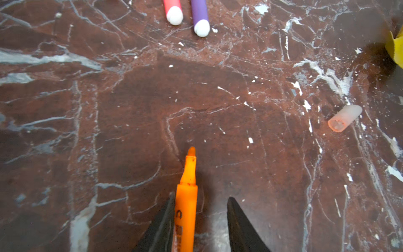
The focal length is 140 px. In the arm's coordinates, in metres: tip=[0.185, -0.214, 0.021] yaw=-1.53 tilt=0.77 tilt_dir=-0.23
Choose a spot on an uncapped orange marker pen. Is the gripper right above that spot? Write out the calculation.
Uncapped orange marker pen: pixel (186, 207)
Where the gripper would land: (199, 207)
Offset right in the image ~ -0.010 m
Offset up in the image ~ 0.001 m
Image right, in the arm's axes = (cos(yaw), sin(yaw)) = (cos(-1.53), sin(-1.53)) = (0.041, -0.999)
Image up, in the arm's axes = (-sin(yaw), cos(yaw)) = (0.999, 0.041)
Move = offset right * image right + offset up * image up = -0.010 * (0.041, -0.999) + 0.001 * (0.999, 0.041) = (0.001, 0.010) m
Target = tip + move = (0.185, -0.214) + (0.001, 0.010) = (0.186, -0.204) m
Length of the move = sqrt(0.001**2 + 0.010**2) = 0.010 m
Lined up (within 0.02 m)? 0.010 < 0.02, so yes
